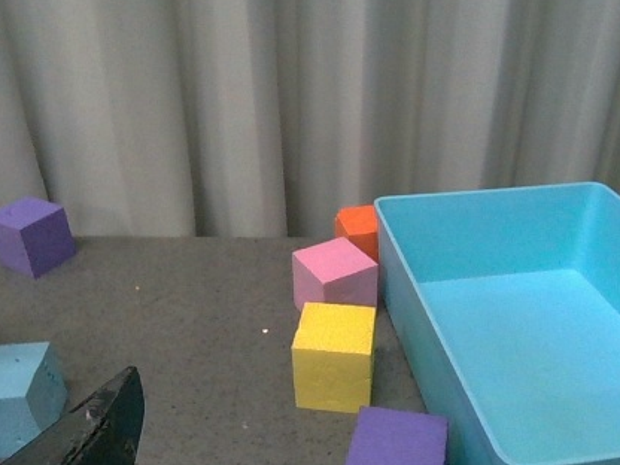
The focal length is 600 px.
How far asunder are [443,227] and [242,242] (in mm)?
247

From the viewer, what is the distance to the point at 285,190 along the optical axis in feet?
2.403

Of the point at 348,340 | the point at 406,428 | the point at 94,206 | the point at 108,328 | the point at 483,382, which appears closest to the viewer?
the point at 406,428

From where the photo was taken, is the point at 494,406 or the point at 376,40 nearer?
the point at 494,406

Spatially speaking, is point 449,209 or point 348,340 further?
point 449,209

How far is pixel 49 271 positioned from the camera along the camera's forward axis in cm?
66.8

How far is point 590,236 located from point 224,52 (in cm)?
43.0

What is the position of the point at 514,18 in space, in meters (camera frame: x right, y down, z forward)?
(0.209, -0.218, 0.604)

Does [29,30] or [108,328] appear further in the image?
[29,30]

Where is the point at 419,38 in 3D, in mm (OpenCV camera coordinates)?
(123, -217, 665)

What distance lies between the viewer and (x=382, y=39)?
2.088ft

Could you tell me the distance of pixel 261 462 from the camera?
0.428m

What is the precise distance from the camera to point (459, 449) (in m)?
0.377

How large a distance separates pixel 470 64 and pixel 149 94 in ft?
1.134

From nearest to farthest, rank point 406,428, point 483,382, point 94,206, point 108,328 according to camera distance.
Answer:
point 406,428, point 483,382, point 108,328, point 94,206

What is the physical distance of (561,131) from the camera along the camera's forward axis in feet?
2.212

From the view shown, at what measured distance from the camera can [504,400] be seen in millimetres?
474

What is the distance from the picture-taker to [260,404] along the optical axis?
1.574ft

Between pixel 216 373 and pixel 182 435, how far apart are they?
7.3cm

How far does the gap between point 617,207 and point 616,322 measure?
0.365 ft

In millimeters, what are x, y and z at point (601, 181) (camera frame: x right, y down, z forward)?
(346, -61, 695)

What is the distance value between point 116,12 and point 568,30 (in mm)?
471

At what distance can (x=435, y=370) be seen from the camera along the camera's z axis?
418 mm
